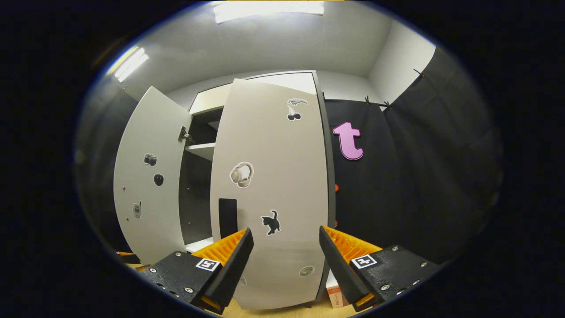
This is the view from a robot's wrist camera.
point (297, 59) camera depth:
1.48 m
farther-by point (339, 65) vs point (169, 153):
1.10 m
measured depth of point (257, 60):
1.50 m
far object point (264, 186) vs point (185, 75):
Point (185, 75)
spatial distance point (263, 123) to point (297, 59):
1.90 m
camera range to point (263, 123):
0.37 m
